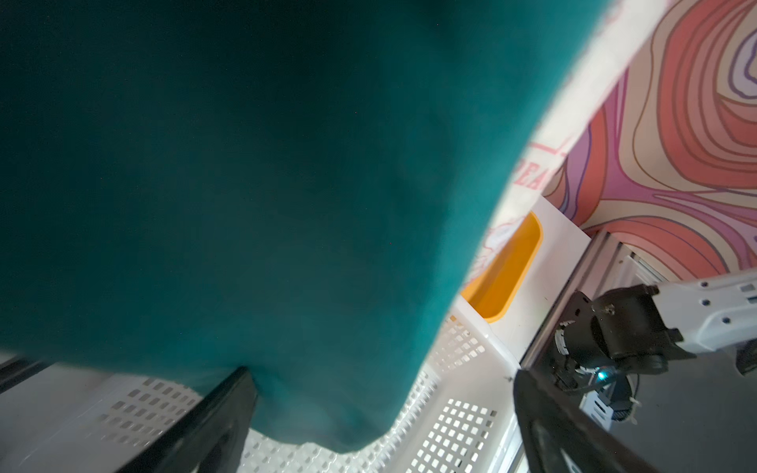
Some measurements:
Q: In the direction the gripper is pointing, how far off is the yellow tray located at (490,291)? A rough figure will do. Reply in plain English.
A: Along the tool axis, the yellow tray located at (490,291) sits beyond the tool tip by 11 in.
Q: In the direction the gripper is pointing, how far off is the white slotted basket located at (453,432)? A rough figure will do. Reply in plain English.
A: Along the tool axis, the white slotted basket located at (453,432) sits beyond the tool tip by 4 in.
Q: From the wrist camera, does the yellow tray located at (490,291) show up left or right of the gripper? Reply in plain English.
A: With the gripper as reference, the yellow tray located at (490,291) sits to the right.
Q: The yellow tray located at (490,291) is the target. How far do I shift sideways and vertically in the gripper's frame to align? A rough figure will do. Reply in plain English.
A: The alignment correction needed for the yellow tray located at (490,291) in the tool frame is 7 in right and 7 in down.
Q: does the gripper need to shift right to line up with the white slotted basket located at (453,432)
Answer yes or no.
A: yes
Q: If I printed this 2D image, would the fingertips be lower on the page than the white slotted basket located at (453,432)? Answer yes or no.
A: No.
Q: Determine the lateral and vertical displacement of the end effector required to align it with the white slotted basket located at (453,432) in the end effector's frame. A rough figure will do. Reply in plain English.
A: Aligning the claw with the white slotted basket located at (453,432) in the gripper's own frame takes 3 in right and 9 in down.
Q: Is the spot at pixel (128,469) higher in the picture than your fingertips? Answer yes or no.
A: No.
